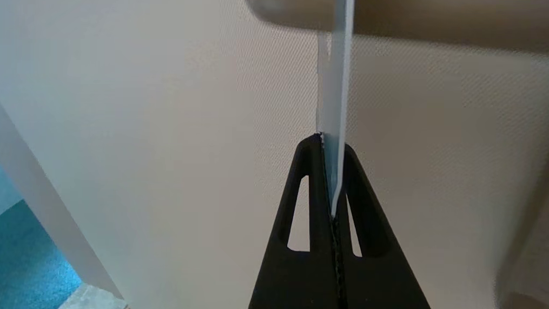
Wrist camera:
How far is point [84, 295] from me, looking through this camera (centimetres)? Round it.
Somewhere near 121 cm.
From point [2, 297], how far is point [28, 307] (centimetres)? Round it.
About 13 cm, straight-line.
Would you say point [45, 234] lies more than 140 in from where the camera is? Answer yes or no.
no
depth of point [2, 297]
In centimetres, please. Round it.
Its depth is about 127 cm.
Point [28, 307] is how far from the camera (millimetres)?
1216 mm, roughly.
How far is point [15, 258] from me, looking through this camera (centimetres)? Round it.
142 cm.
